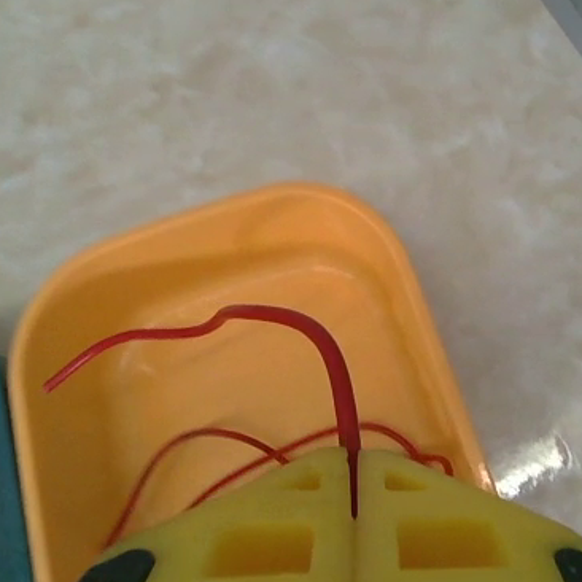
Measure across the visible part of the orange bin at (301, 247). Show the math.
Physical size ≈ 16.3 cm
Edges: (16, 442), (431, 323)
Size in pixels = √((431 - 16)² + (442 - 323)²) = 432 px
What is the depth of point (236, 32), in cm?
36.2
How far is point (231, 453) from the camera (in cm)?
28.5
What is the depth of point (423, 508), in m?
0.07
